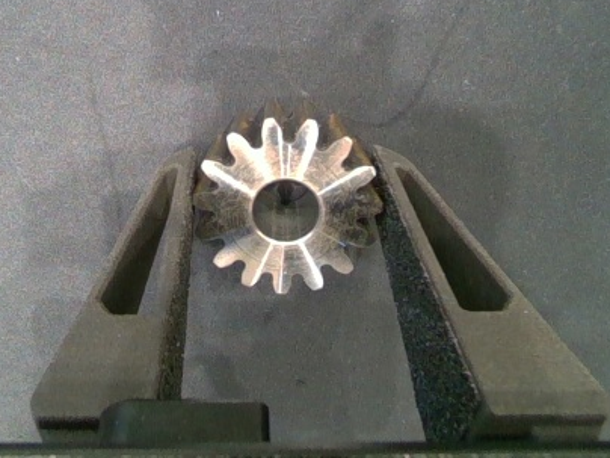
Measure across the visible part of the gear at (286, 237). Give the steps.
Actual span ≈ 3.4 cm
Opposite edges: (286, 142), (286, 290)
Span in the image = 290 - 142 = 148 px
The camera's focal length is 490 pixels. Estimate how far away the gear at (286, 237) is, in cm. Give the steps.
Depth = focal length · actual span / span in the image = 490 · 3.4 / 148 = 11.3 cm
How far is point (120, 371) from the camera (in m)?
0.07
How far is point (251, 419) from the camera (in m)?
0.06
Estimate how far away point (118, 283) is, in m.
0.08
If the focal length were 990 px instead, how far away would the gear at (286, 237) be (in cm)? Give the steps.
Depth = focal length · actual span / span in the image = 990 · 3.4 / 148 = 22.7 cm
